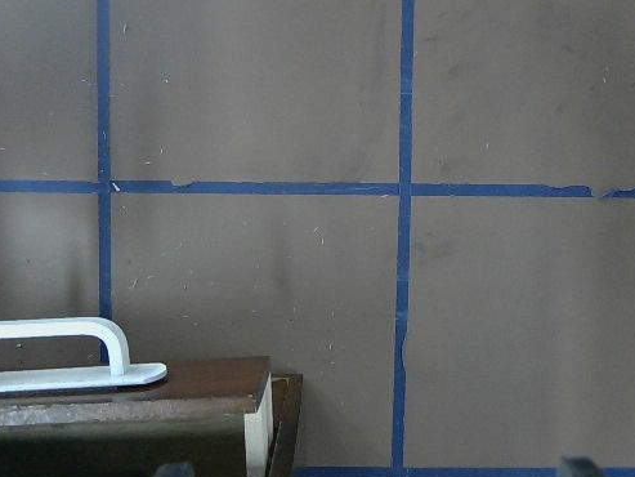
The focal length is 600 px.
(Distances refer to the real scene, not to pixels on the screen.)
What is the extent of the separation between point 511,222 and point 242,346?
244 millimetres

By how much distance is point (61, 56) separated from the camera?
48.3cm

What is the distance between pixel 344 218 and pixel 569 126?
198 millimetres

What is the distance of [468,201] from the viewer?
48.9 cm

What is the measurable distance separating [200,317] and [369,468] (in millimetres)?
190

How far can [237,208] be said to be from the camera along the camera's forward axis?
0.49 metres

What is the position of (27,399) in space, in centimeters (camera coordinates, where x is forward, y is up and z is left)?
(36.9, -9.9, 17.9)

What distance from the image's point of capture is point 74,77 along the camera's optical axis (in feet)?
1.59

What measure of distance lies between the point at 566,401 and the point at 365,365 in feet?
0.57

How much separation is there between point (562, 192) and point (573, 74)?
9.6cm

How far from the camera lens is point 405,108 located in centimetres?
48.6

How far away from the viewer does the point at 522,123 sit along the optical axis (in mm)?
487

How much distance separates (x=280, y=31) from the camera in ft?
1.59

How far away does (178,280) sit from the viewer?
49.1 centimetres

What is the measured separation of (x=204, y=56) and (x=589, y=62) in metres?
0.31

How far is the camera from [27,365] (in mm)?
493

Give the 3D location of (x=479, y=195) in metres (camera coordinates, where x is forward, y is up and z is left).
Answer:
(0.489, 0.035, -0.133)

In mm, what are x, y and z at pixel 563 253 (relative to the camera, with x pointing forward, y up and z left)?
(491, -12, -203)
